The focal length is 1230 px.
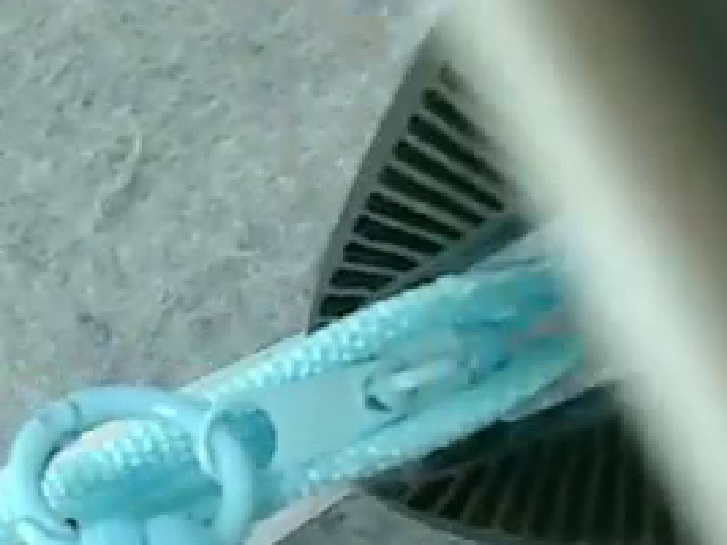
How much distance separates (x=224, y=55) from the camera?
350mm

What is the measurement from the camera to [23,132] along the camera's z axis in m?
0.356

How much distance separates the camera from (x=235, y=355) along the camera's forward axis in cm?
31.1

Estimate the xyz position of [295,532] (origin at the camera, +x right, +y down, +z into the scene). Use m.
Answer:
(-0.016, 0.062, 0.289)

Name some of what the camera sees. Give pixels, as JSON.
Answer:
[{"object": "teal ring", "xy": [36, 470]}]

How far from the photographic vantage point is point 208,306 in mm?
319

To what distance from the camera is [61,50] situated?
36.5cm

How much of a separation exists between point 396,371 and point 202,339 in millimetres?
171

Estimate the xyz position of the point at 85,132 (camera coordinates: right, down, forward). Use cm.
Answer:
(-8.0, -4.1, 35.1)

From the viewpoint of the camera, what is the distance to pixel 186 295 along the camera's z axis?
0.322 m

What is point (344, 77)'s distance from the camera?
1.109ft

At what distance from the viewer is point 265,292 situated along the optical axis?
317 millimetres
